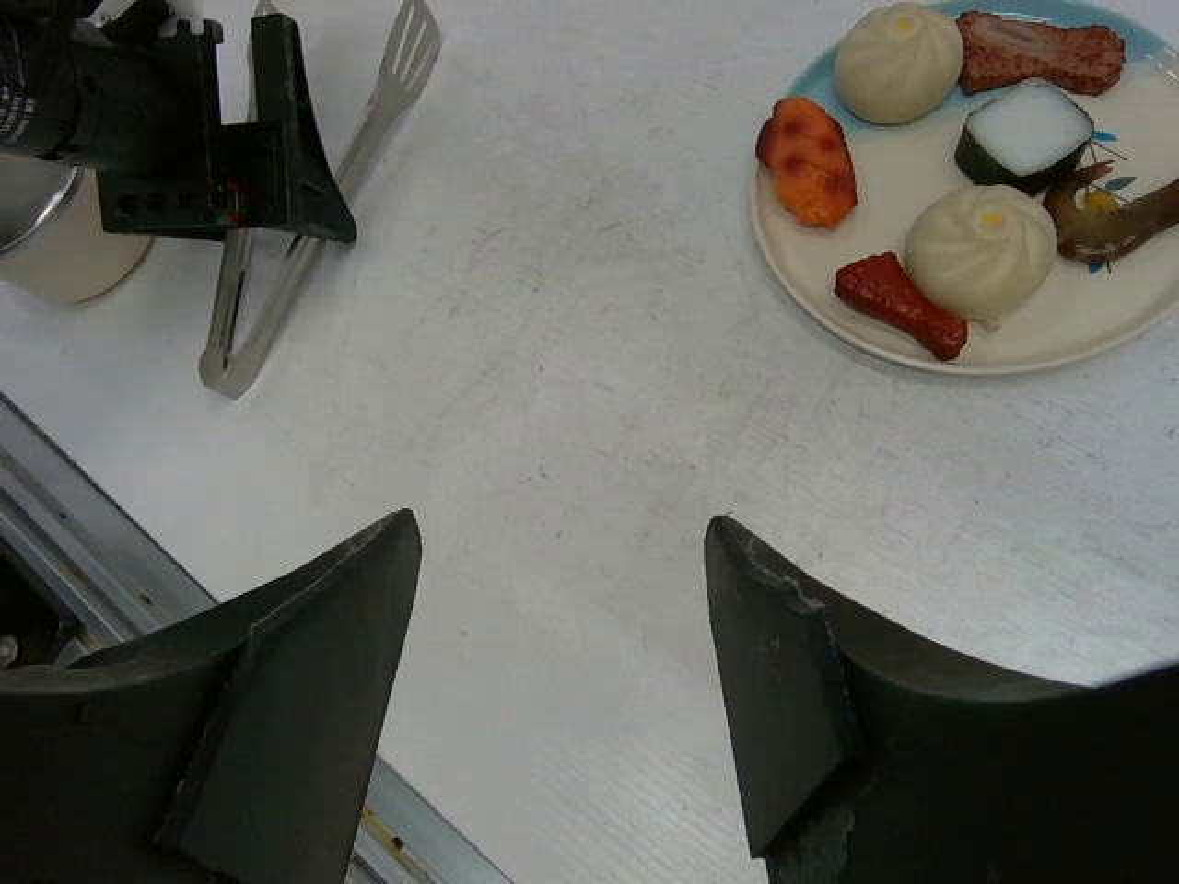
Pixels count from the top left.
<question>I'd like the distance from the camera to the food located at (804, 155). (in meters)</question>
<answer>0.347m</answer>
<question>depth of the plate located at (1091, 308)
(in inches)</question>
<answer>12.3in</answer>
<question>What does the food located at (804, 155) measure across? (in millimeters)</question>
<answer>37mm</answer>
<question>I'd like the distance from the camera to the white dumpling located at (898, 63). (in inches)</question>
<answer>13.3in</answer>
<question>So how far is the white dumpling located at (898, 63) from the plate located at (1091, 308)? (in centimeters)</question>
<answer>14.4cm</answer>
